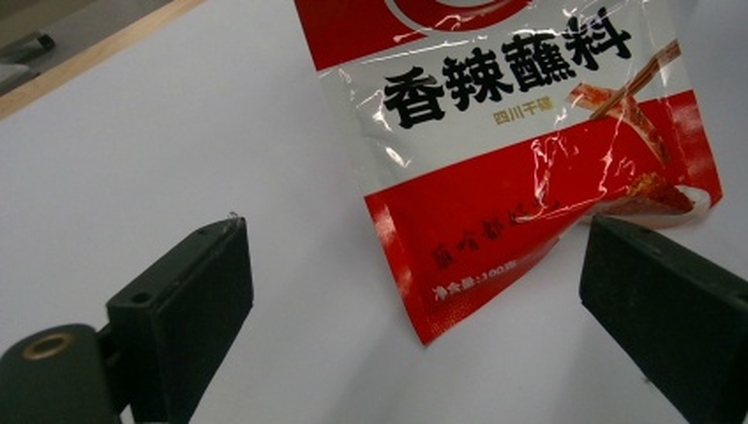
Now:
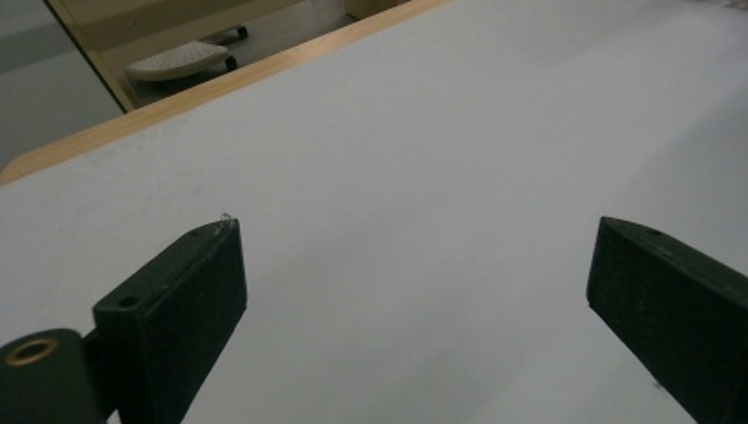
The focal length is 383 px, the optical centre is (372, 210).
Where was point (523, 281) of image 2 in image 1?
[251, 347]
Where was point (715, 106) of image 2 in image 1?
hidden
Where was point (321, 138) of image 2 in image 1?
[40, 210]
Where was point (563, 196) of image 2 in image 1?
[302, 225]
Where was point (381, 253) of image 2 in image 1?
hidden
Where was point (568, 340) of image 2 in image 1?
[291, 408]
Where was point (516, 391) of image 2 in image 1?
out of view
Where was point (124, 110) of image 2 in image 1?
out of view
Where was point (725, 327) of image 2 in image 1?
on the gripper
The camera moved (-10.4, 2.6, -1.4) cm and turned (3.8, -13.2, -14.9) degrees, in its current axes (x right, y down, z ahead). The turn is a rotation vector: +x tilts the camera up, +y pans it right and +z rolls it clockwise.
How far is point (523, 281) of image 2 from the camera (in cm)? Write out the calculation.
Match in image 1: (251, 347)
Lens distortion: small
Without the rotation = (251, 347) rotated by (-3.8, 13.2, 14.9) degrees = (308, 344)
Disparity in x = 308 − 523 = -215 px
Pixels from centre = 308 − 372 = -64 px
Depth = (focal length × move right − pixels from centre × move ahead) / disparity = (383 × (-10.4) − (-64) × (-1.4)) / (-215) = (-3983.2 − 89.6) / (-215) = -4072.8 / (-215) = 18.9 cm
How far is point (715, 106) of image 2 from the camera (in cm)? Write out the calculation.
Match in image 1: hidden, so can't triangulate
Estimated depth ≈ 25.8 cm
